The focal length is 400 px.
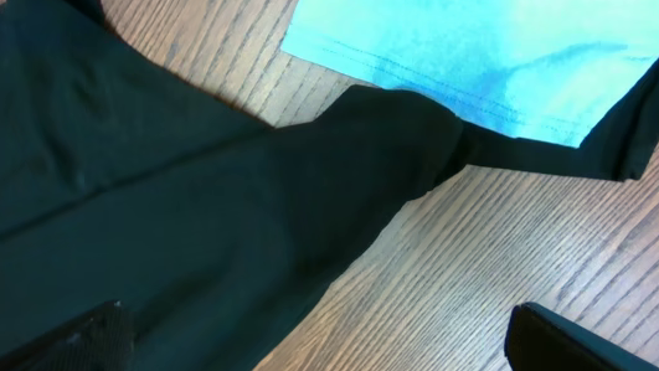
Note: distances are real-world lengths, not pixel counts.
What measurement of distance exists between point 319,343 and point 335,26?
0.677ft

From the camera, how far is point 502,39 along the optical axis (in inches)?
8.65

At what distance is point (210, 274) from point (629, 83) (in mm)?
273

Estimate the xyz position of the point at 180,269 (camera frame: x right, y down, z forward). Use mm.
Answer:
(-101, 57, 271)

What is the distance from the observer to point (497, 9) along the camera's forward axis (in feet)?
0.708

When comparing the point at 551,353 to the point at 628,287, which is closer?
the point at 551,353

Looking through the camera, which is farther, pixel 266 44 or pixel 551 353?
pixel 266 44

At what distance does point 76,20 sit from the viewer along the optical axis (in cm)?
24.3

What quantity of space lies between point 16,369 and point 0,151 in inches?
10.97

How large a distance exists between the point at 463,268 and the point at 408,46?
0.140 m

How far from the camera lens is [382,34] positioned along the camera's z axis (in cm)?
22.8

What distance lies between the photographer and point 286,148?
0.810 feet

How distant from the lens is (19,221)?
0.277 metres

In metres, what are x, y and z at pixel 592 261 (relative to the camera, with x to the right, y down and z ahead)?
(0.160, 0.046, 0.248)

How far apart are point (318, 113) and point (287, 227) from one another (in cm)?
7.5

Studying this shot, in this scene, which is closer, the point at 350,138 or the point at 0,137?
the point at 350,138

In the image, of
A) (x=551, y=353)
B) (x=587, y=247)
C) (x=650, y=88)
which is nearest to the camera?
(x=551, y=353)

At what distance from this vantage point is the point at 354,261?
0.263 m

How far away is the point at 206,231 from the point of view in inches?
10.41

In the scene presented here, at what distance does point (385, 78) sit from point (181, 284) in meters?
0.190

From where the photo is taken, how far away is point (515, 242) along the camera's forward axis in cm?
25.0

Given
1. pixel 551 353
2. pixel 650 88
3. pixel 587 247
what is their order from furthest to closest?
pixel 587 247, pixel 650 88, pixel 551 353

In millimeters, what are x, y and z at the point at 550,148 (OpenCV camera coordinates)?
(127, -21, 233)
